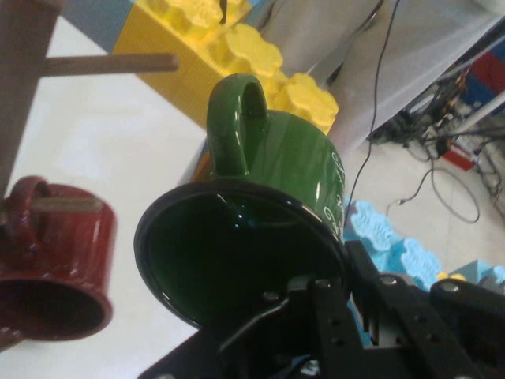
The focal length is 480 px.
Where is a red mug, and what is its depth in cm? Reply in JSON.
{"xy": [56, 260], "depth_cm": 31.8}
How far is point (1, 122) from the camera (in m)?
0.239
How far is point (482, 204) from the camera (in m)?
2.214
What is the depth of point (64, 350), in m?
0.407
